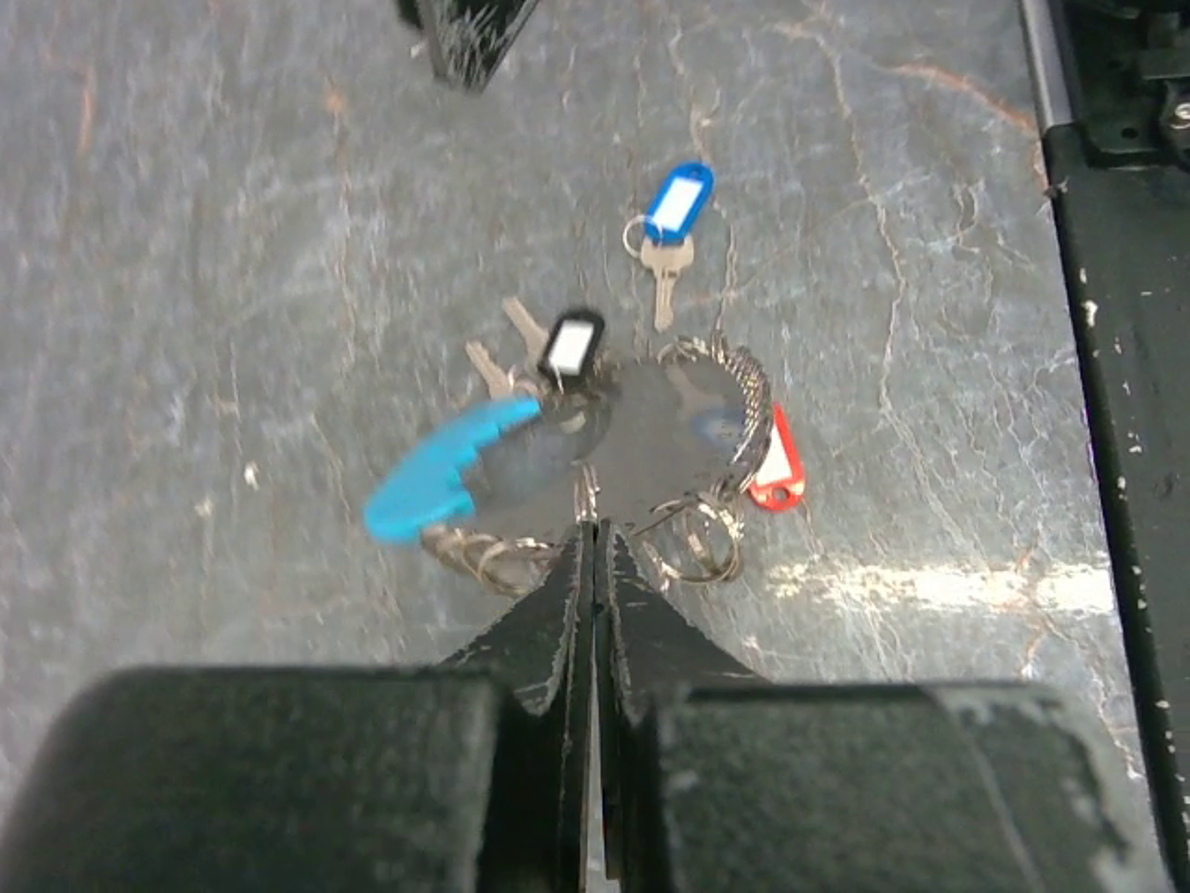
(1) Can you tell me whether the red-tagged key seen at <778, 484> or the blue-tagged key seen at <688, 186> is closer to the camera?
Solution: the red-tagged key
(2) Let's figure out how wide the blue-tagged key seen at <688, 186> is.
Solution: 0.9in
